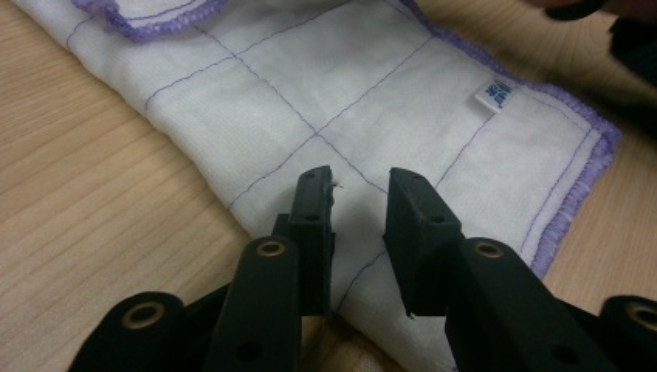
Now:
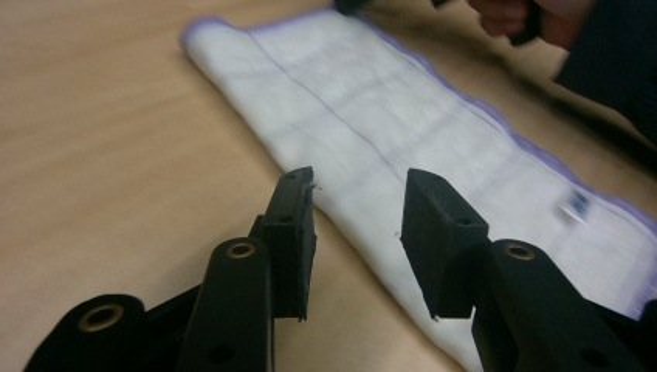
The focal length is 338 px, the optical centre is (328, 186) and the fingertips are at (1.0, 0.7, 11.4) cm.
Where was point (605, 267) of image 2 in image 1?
[526, 165]
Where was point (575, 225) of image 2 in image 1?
[490, 116]
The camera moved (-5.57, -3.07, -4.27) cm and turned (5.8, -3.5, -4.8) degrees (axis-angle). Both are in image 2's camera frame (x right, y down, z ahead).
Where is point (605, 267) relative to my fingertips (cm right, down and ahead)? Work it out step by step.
Match in image 1: (526, 165)
Lens distortion: small
Corrected for the turn = (526, 165) rotated by (-5.8, 3.5, 4.8) degrees = (555, 217)
Shift in x = 555 - 605 = -50 px
Pixels from centre = 555 - 328 = 227 px
Depth = (focal length * move right - pixels from centre * move ahead) / shift = (338 * (-5.57) - 227 * (-4.27)) / (-50) = (-1882.66 - (-969.29)) / (-50) = -913.37 / (-50) = 18.3 cm
Right of the camera: about 15.2 cm
Down from the camera: about 4.4 cm
From the fingertips = (right, down, depth) - fingertips = (15.2, 4.4, 18.3) - (1.0, 0.7, 11.4) = (14.2, 3.7, 6.9) cm
Between the fingers? no
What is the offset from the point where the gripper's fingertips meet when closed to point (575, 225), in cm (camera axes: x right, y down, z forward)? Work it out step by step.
Match in image 1: (490, 116)
Lens distortion: small
Corrected for the turn = (490, 116) rotated by (-5.8, 3.5, 4.8) degrees = (518, 164)
Shift in y = 164 - 225 = -61 px
Pixels from centre = 164 - 186 = -22 px
Depth = (focal length * move down - pixels from centre * move ahead) / shift = (338 * (-3.07) - (-22) * (-4.27)) / (-61) = (-1037.66 - 93.94) / (-61) = -1131.6 / (-61) = 18.6 cm
Right of the camera: about 13.8 cm
Down from the camera: about 2.2 cm
From the fingertips = (right, down, depth) - fingertips = (13.8, 2.2, 18.6) - (1.0, 0.7, 11.4) = (12.8, 1.5, 7.2) cm
Between the fingers? no
